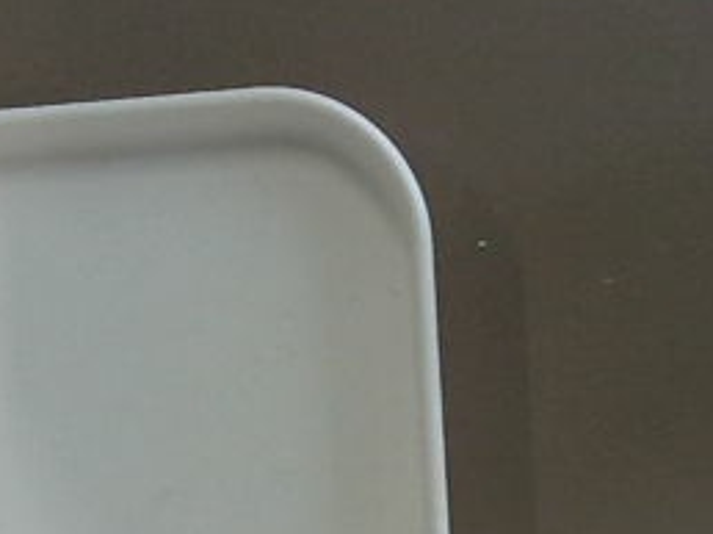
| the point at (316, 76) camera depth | 0.28 metres |
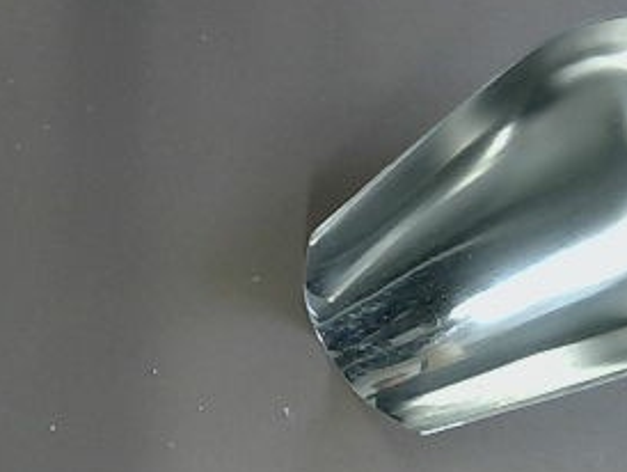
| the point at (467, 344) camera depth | 0.32 metres |
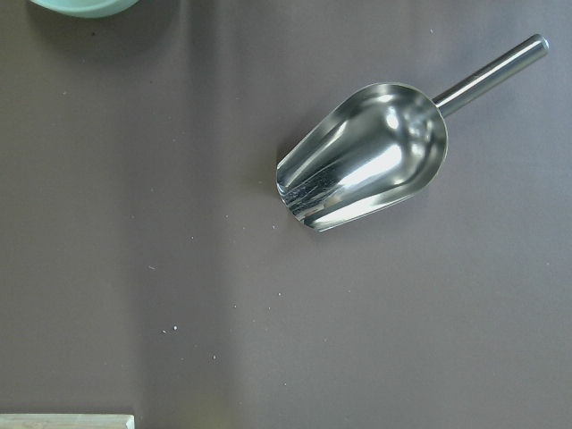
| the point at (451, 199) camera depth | 0.38 metres |
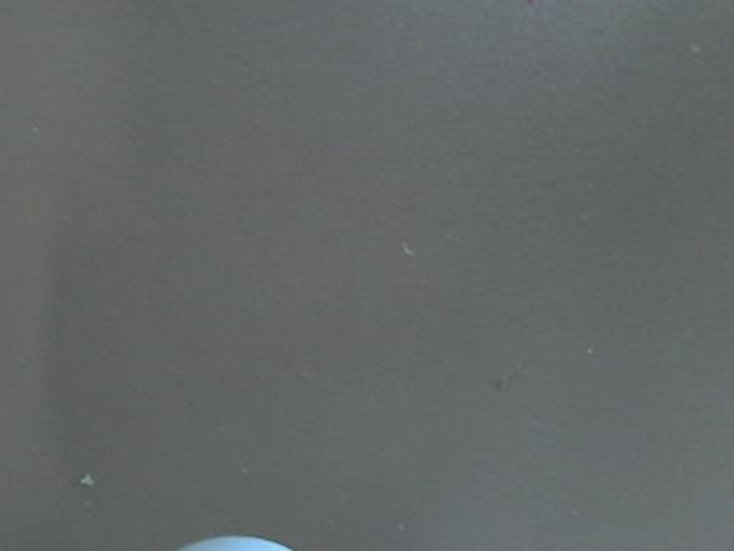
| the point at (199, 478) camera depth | 0.22 metres |
